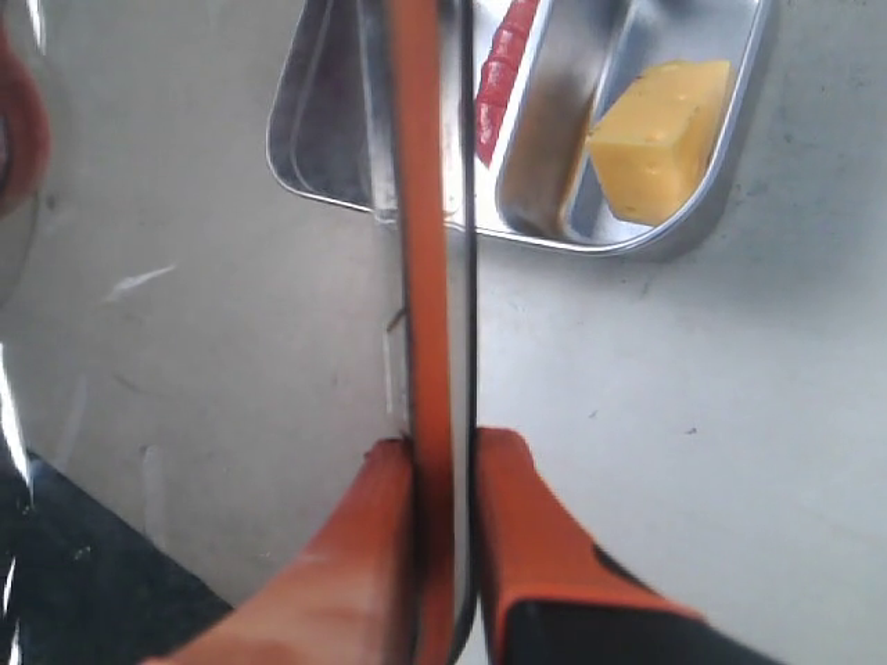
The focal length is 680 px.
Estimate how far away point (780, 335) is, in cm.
25.3
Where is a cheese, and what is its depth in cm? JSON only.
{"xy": [660, 140], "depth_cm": 24.6}
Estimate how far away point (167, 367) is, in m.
0.46
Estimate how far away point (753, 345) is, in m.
0.26
